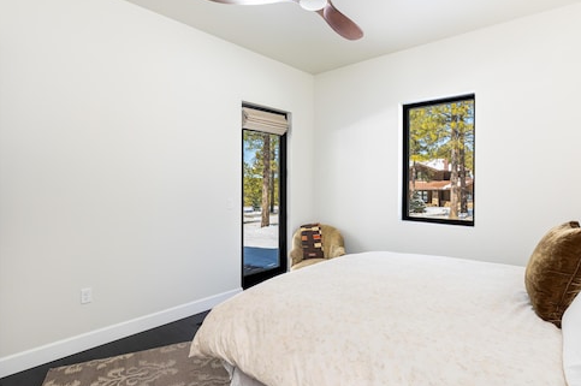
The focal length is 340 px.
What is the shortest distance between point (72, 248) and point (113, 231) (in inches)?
11.4

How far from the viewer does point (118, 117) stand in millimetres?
2704

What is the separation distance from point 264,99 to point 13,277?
8.70 feet

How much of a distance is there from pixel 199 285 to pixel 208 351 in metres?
1.61

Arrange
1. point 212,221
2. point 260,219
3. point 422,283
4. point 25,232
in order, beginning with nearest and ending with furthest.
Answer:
point 422,283, point 25,232, point 212,221, point 260,219

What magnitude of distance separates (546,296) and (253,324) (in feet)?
4.09

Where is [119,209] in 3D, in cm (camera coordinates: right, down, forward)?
(-134, 13, 273)

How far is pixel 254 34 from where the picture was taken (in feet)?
10.5

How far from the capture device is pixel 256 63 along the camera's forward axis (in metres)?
3.69

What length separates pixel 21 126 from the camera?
228 cm

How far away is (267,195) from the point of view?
404cm

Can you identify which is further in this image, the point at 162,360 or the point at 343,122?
the point at 343,122

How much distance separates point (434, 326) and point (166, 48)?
293 centimetres

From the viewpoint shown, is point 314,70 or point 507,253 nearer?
point 507,253

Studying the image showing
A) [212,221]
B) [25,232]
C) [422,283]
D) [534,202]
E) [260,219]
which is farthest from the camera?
[260,219]

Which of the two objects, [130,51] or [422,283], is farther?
[130,51]

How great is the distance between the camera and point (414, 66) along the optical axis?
11.2 feet

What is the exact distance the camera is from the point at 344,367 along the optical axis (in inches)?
47.1

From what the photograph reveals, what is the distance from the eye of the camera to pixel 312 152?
4354 mm

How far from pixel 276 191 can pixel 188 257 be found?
1.38 m

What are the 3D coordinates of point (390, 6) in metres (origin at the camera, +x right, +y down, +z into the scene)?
(0.80, -1.50, 2.65)

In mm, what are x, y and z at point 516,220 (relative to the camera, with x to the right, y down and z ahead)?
(1923, 232, 2818)

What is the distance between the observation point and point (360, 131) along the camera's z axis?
12.7 feet
